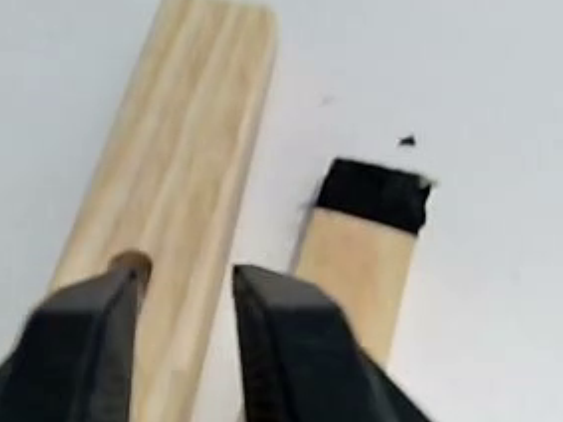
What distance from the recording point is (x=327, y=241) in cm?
14.3

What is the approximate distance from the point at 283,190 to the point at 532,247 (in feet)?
0.199

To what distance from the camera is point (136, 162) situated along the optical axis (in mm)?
144

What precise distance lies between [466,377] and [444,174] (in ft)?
0.185

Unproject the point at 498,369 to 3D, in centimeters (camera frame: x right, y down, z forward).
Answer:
(4.6, 3.5, 14.0)

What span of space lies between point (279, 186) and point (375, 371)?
10.0cm

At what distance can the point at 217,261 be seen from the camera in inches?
5.29

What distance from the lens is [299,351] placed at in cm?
6.9

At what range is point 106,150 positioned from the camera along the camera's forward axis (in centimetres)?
14.6

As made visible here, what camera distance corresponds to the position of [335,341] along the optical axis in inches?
2.81

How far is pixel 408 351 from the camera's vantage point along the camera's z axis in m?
0.140

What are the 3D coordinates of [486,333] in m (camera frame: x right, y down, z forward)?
(0.045, 0.028, 0.144)

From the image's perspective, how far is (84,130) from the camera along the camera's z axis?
17.4 centimetres

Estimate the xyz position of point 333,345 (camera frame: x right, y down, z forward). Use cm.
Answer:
(0.6, 1.6, 7.1)

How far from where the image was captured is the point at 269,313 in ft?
0.248

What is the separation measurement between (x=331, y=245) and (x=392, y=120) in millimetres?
55
